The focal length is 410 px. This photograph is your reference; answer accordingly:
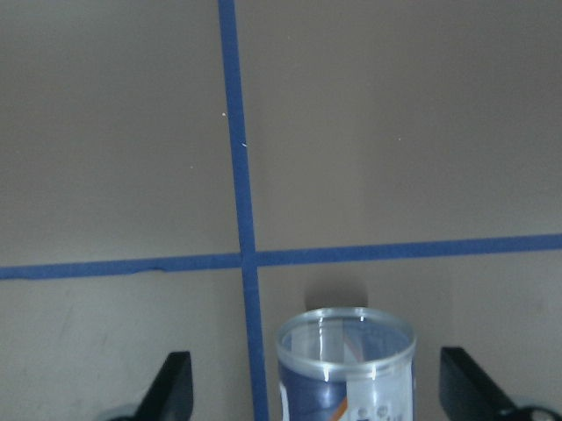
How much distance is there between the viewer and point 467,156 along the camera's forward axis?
0.253 m

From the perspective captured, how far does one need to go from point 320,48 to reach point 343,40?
15 mm

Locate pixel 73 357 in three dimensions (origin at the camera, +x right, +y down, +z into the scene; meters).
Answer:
(-0.142, 0.099, 0.277)

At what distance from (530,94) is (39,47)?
30.7 centimetres

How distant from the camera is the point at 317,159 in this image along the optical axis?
257mm

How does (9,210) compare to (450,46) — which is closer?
(450,46)

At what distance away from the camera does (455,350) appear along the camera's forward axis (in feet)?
0.453

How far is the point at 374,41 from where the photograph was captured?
9.76 inches

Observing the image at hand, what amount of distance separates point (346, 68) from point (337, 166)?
0.060 meters

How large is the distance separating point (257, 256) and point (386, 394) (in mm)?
110

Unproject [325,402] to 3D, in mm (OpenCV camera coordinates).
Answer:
(23, 100, 214)

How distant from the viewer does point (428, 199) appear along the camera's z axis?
25.7 cm

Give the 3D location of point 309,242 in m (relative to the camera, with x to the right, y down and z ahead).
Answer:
(0.018, 0.020, 0.263)

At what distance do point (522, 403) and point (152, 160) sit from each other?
0.953 ft

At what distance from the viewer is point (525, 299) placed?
0.261 meters

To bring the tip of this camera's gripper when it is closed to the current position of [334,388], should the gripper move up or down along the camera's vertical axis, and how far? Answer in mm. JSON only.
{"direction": "down", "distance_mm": 35}

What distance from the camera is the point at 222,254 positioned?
0.872ft

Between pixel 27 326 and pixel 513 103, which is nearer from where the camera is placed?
pixel 513 103

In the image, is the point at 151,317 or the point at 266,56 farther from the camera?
the point at 151,317

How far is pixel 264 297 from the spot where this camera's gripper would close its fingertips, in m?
0.110

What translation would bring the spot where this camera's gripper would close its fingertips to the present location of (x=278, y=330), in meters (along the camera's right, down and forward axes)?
(-0.014, 0.019, 0.105)

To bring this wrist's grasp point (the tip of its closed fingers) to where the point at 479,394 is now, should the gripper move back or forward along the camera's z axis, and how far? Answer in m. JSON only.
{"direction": "back", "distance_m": 0.046}

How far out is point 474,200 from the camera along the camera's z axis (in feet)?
0.839

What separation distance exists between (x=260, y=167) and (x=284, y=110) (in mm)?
38

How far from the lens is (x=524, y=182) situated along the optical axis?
253 millimetres
